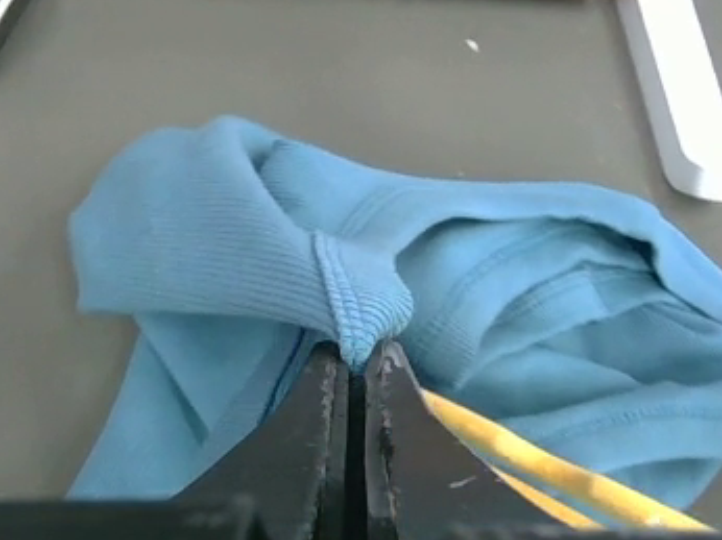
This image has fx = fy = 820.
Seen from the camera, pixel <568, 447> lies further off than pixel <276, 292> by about 11 cm.
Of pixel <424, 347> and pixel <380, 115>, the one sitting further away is pixel <380, 115>.
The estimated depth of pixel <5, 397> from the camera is 26 cm.
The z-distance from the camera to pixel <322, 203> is 23 cm.
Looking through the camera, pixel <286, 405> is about 11 cm away.
